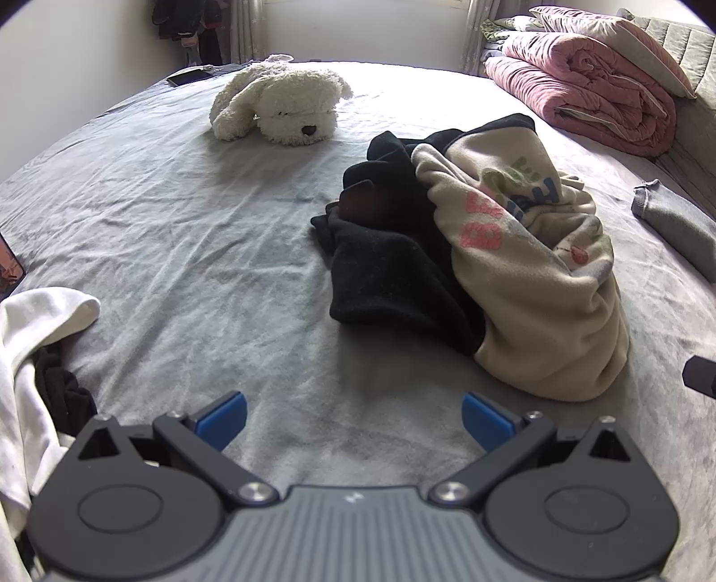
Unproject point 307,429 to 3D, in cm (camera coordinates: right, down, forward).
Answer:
(-2.4, 6.0, 16.9)

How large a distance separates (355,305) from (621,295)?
27.1 centimetres

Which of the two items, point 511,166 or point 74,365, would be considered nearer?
point 74,365

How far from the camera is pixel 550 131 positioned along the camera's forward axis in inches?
23.98

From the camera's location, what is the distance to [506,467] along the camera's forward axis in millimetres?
66

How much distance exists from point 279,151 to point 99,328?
32.5 centimetres

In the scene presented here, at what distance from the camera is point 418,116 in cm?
55.2

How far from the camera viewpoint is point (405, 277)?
20.6 centimetres

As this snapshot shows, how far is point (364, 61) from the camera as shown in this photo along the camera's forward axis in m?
1.882

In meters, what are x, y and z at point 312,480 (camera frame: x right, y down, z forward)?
(-0.020, 0.081, 0.151)

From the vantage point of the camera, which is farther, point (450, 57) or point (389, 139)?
point (450, 57)

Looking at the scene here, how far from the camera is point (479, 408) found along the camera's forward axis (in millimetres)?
123

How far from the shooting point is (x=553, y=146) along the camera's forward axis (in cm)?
52.3

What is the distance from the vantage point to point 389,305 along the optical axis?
19.4cm

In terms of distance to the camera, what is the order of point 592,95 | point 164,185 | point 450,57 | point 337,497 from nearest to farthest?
point 337,497, point 164,185, point 592,95, point 450,57

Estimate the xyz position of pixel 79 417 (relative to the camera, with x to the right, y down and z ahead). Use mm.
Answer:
(-168, 63, 147)

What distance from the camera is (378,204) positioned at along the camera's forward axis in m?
0.244

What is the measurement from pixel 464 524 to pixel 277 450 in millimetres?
129

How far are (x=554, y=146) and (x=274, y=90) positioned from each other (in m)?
0.538

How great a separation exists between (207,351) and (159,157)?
1.337ft

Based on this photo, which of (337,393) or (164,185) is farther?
(164,185)

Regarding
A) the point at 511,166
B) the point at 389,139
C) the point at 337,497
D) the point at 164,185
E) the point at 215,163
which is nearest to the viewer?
the point at 337,497

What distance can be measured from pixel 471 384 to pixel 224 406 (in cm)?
14.0
